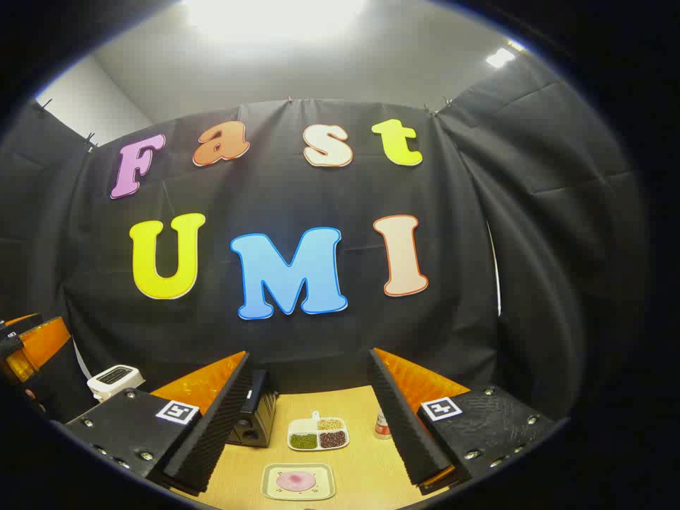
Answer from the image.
the surface at (435,128)-the surface at (241,178) closer to camera = the surface at (241,178)
sensor-to-surface at (256,324) distance = 0.62 meters
the surface at (394,414) vs the surface at (349,195) farther = the surface at (349,195)
real distance the surface at (463,328) to the surface at (435,128) = 0.93 meters
Euclidean the surface at (256,324)–the surface at (394,414) = 0.63 meters
